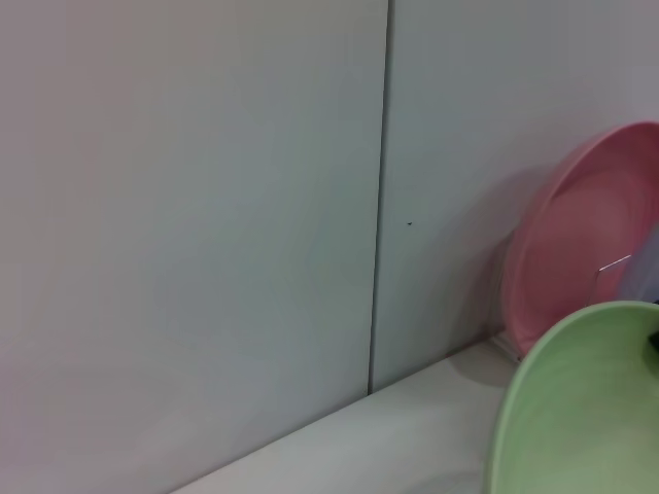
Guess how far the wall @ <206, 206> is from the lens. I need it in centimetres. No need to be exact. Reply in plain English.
In this image, the depth of the wall @ <206, 206> is roughly 32 cm.
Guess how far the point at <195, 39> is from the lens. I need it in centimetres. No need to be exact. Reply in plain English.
In this image, the depth of the point at <195, 39> is roughly 28 cm.
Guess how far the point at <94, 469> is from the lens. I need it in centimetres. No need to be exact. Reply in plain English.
In this image, the depth of the point at <94, 469> is roughly 36 cm.
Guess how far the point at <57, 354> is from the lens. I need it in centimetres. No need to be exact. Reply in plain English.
In this image, the depth of the point at <57, 354> is roughly 31 cm.
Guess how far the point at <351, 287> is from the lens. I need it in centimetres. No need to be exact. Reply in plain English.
In this image, the depth of the point at <351, 287> is roughly 41 cm.
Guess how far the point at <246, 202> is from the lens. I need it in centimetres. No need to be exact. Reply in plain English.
In this image, the depth of the point at <246, 202> is roughly 34 cm.
